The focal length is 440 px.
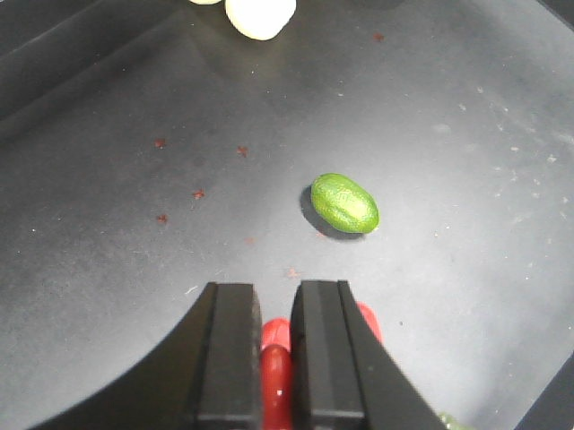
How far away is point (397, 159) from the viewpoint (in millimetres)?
538

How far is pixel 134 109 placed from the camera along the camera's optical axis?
0.526 m

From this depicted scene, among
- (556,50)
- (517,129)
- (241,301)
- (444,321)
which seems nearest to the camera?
(241,301)

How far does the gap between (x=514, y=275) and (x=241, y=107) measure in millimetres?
372

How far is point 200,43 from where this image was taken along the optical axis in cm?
56.5

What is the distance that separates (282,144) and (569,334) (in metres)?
0.383

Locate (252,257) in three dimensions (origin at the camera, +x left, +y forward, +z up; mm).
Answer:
(26, 482, -69)

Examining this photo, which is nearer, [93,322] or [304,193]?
[93,322]

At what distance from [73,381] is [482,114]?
0.557 meters

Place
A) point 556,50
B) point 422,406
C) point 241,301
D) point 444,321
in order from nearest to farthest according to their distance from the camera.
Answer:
point 422,406 < point 241,301 < point 444,321 < point 556,50

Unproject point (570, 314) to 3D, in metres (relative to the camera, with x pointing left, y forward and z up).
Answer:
(-0.328, 0.494, -0.134)

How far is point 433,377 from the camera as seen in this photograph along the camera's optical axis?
0.459m

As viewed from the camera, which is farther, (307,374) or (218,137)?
(218,137)

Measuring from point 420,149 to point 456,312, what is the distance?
0.195 m

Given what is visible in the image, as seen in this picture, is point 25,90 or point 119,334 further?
point 25,90

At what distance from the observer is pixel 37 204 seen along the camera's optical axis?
0.479 metres

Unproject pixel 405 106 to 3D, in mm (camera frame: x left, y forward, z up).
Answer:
(-165, 563, 113)

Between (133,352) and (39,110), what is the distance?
0.295m

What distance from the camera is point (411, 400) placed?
74mm

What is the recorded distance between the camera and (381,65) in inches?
22.81

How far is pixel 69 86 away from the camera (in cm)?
52.8

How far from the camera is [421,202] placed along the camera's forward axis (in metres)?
0.522

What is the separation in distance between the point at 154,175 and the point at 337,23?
31.7cm
